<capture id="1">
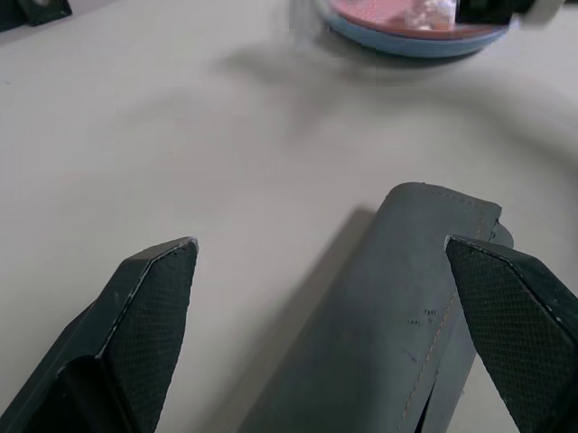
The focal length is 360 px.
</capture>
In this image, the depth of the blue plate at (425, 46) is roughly 0.278 m.
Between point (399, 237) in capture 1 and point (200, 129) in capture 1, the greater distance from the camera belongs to point (200, 129) in capture 1.
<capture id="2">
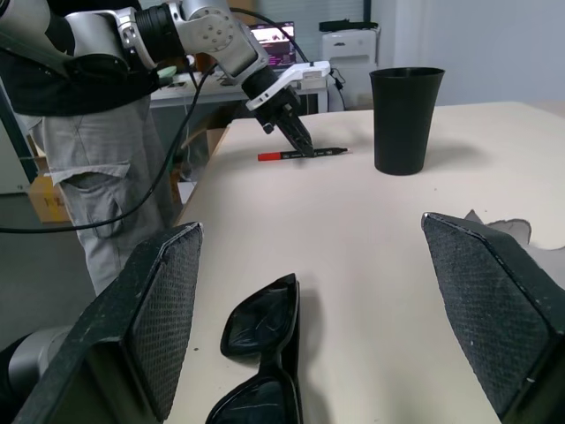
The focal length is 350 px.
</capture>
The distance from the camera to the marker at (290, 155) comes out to 0.495 m.
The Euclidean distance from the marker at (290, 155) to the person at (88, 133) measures 0.484 m.
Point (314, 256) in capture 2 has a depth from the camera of 0.284 m.
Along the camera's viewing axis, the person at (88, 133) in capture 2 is 0.729 m out.
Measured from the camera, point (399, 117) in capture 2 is 0.383 m away.
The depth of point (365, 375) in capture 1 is 0.114 m.
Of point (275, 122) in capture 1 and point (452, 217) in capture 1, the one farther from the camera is point (275, 122) in capture 1.
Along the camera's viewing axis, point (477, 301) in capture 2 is 0.075 m out.
